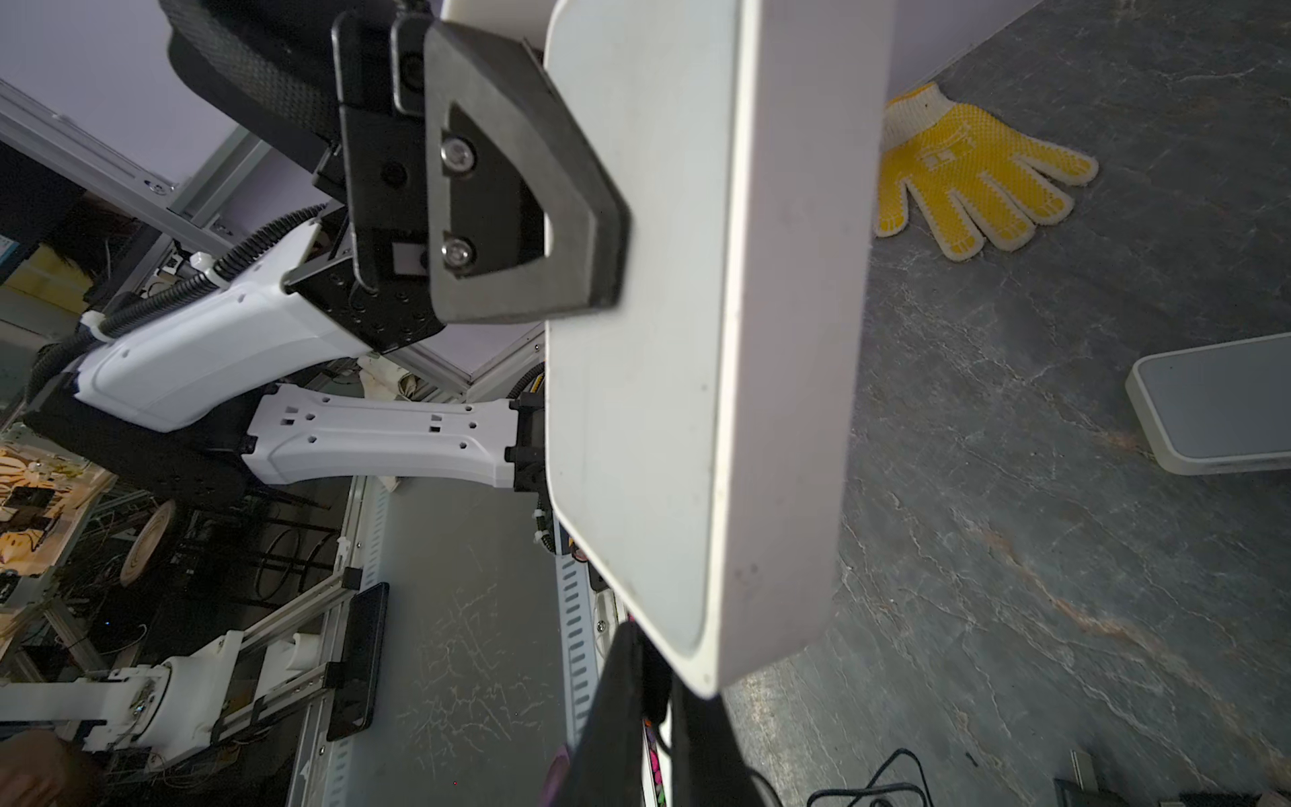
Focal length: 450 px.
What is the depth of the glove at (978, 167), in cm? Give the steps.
Real size ≈ 13.9 cm
Edges: (941, 248), (1000, 122)
Size in pixels = √((1000 - 941)² + (248 - 122)²) = 139 px
Depth = focal length · real size / size in pixels = 450 · 13.9 / 139 = 45.0 cm
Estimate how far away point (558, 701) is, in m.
0.436
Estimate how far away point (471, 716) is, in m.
0.482
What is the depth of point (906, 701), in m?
0.304
